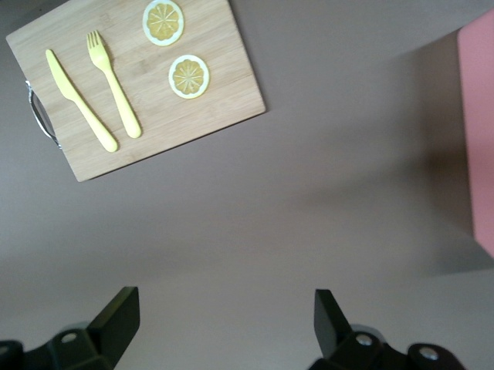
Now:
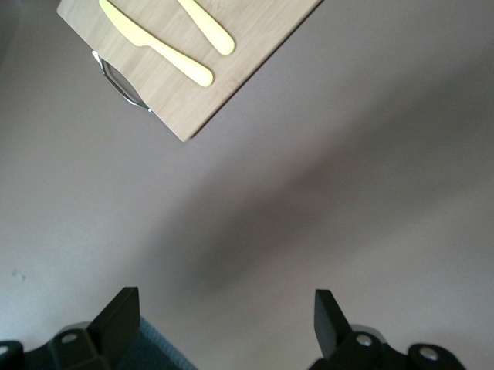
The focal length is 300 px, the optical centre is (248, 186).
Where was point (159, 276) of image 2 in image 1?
[19, 276]
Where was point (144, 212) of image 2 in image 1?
[26, 219]
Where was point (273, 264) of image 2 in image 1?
hidden
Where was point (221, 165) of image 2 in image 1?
[105, 210]
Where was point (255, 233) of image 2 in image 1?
[114, 270]
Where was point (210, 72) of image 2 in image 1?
[116, 143]
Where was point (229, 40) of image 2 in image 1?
[137, 129]
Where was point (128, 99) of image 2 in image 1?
[44, 129]
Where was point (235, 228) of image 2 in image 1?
[100, 261]
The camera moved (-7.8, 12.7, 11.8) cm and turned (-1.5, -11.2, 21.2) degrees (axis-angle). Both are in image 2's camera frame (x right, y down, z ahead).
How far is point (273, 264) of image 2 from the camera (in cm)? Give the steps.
Same point in image 1: hidden, so can't triangulate
Depth by eye ~ 47.6 cm
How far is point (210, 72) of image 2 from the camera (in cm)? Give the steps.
Same point in image 1: (116, 143)
Lens distortion: small
Corrected for the turn = (116, 143) rotated by (1.5, 11.2, -21.2) degrees = (172, 175)
Parallax in y = 175 - 72 = 103 px
Pixels from centre = 175 - 186 = -11 px
Depth = (focal length * move down - pixels from centre * move ahead) / parallax = (300 * 12.7 - (-11) * 11.8) / 103 = (3810 - (-129.8)) / 103 = 3939.8 / 103 = 38.3 cm
